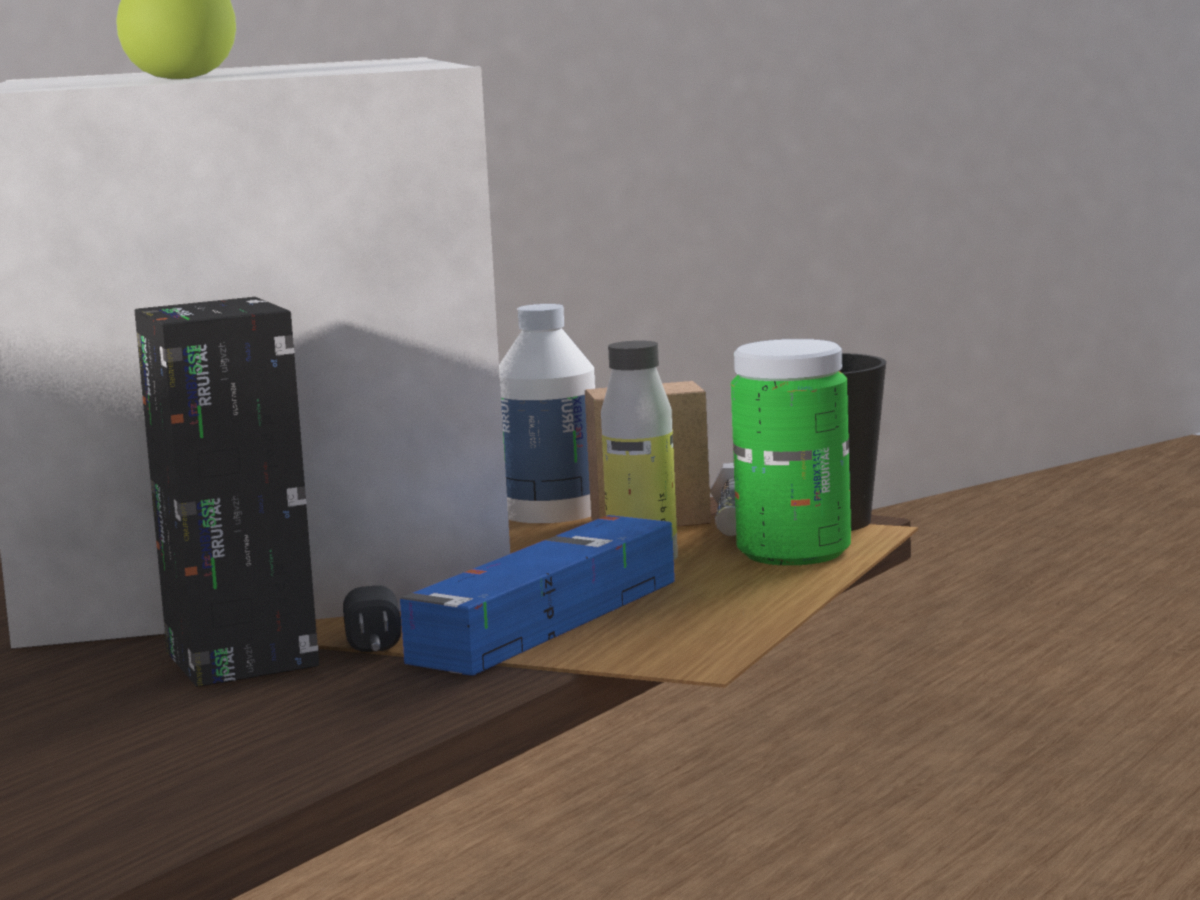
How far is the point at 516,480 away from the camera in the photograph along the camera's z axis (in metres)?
1.411

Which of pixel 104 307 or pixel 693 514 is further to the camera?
pixel 693 514

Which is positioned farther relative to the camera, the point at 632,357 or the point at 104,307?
the point at 632,357

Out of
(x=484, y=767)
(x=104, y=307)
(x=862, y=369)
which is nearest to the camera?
(x=484, y=767)

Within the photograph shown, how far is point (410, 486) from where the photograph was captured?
120.8 centimetres

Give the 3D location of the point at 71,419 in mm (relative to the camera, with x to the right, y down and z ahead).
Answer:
(-287, -17, 1168)

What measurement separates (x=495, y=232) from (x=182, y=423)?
3.358m

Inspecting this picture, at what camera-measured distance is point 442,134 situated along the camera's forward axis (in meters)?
1.173

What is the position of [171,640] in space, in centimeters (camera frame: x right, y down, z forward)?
(-22.8, 10.1, 114.4)

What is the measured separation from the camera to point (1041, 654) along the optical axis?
3965 millimetres

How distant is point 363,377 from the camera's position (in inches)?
46.89

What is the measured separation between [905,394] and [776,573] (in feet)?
12.920

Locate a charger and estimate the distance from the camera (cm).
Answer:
[371, 618], 113.9 cm

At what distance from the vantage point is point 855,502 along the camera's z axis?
1344mm

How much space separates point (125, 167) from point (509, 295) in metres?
3.302

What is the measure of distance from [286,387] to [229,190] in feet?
0.439

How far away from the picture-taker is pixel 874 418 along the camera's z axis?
4.390 ft

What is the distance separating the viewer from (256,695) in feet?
3.569
